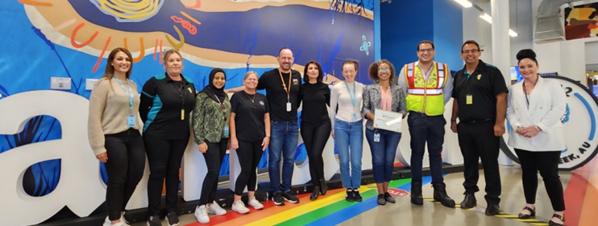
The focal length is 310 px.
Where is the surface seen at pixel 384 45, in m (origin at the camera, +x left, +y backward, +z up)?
(-2.89, -10.34, 2.29)

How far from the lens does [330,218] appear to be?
9.66ft

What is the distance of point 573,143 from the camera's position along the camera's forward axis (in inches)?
187

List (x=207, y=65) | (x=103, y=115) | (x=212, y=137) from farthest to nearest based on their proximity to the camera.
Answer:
(x=207, y=65)
(x=212, y=137)
(x=103, y=115)

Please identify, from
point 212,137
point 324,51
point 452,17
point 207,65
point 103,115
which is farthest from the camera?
point 452,17

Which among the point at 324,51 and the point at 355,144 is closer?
the point at 355,144

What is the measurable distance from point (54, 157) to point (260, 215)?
1.88 meters

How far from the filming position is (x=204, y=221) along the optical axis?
112 inches

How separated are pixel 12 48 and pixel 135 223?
204cm

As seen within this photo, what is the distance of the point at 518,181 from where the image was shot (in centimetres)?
441

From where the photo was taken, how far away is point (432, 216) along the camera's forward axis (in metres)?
2.97

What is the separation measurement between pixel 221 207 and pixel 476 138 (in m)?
2.67

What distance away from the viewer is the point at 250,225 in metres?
2.81

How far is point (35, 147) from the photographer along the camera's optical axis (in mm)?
2559

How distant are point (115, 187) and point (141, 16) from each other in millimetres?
2292

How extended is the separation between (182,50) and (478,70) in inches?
141

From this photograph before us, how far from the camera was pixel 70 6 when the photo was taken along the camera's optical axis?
3262 millimetres

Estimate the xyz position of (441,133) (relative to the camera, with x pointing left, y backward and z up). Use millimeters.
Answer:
(-1488, -3186, -212)

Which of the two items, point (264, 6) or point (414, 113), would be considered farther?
point (264, 6)

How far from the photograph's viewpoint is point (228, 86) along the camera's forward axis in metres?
4.59

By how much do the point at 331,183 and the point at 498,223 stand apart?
191 cm

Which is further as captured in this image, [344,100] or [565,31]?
[565,31]

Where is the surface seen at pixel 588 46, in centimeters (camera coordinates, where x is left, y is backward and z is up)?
(-999, -1054, 228)
